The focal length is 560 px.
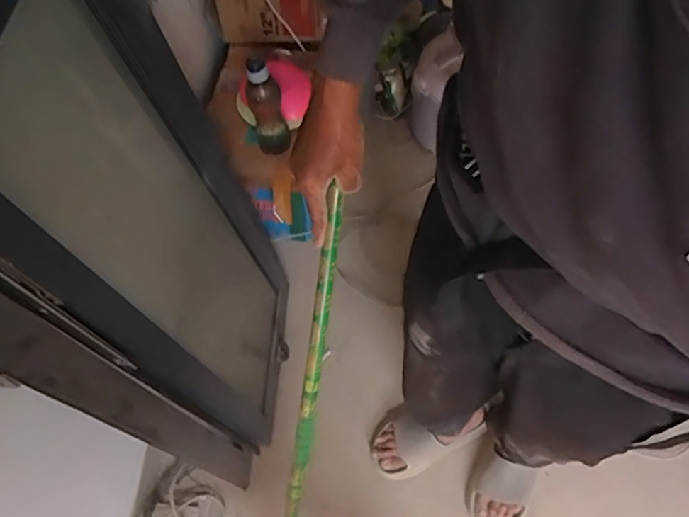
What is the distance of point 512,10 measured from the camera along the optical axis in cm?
23.4

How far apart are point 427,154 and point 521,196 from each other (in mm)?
1257

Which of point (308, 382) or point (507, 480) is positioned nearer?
point (308, 382)

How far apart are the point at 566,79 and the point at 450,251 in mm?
237

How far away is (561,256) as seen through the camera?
1.074 ft

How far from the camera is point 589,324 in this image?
1.259 feet

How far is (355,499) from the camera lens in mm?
1118

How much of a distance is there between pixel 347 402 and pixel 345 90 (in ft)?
2.767

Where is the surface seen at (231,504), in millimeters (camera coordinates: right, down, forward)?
(-227, 495, 1093)

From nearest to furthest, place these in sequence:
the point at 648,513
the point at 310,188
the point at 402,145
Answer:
the point at 310,188 → the point at 648,513 → the point at 402,145

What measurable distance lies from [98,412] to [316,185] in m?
0.377

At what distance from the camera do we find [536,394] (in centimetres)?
51.7

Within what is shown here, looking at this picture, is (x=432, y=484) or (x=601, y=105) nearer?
(x=601, y=105)

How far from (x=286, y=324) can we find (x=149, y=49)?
0.649 meters

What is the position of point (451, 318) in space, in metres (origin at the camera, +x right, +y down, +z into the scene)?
(0.093, 0.053, 0.483)

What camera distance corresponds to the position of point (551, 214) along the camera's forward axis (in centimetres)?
30.1

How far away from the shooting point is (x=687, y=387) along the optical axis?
0.379 metres

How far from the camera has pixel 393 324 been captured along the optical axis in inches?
51.69

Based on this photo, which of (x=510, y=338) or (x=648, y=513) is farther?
(x=648, y=513)

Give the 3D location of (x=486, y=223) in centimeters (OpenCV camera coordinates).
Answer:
(10.5, -2.6, 41.2)

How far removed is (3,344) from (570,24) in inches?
20.91

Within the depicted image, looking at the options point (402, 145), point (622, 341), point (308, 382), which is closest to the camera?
point (622, 341)

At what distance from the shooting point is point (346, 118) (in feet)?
1.730
